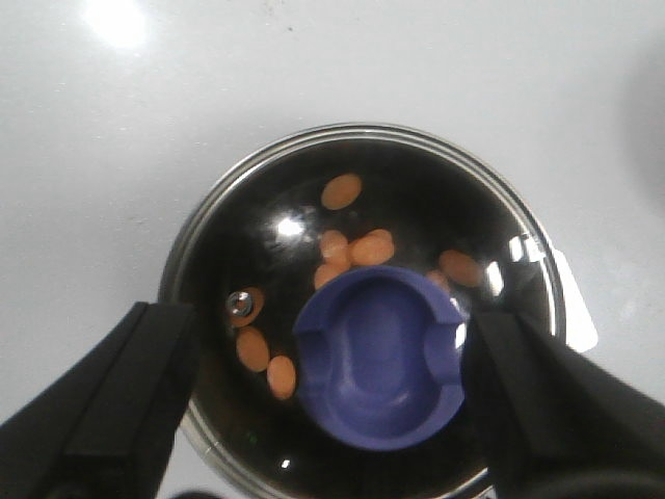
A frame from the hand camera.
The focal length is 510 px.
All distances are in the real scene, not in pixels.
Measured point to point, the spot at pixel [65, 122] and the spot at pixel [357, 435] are 9 inches apart.
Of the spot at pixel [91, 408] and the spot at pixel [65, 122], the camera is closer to the spot at pixel [91, 408].
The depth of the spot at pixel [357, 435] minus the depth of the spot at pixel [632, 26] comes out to -6 inches.
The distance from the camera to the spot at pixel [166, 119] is 12 inches.
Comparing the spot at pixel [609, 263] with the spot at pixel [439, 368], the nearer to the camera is the spot at pixel [439, 368].
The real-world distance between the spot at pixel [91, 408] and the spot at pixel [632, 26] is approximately 14 inches.
